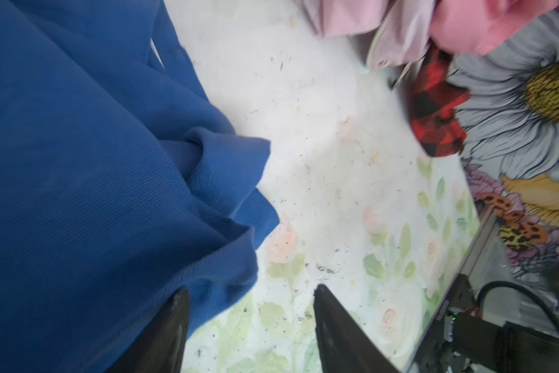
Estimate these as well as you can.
Input: Down or up in the picture: which way must the pink garment at pixel (473, 25) go to end up at the cloth at pixel (438, 96)?
Output: down
Input: Horizontal centring check: should the pink garment at pixel (473, 25) move left or right, with the camera held still?
Output: left
Input: Advancing 13 cm: do the gripper fingertips stop short of the pink garment at pixel (473, 25)? Write 1 for yes and 0 for no.
Output: 1
